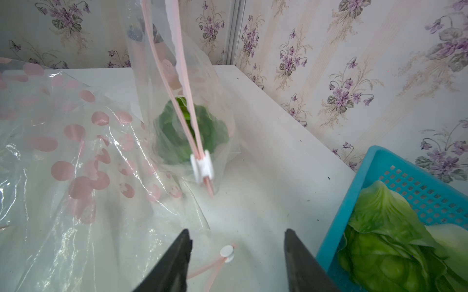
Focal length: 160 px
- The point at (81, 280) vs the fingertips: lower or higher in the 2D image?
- Lower.
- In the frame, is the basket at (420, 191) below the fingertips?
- No.
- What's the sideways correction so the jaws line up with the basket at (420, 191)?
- Right: 0.36 meters.
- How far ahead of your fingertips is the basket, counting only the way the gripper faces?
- ~0.19 meters.
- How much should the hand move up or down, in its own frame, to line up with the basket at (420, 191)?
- Down: 0.13 meters.
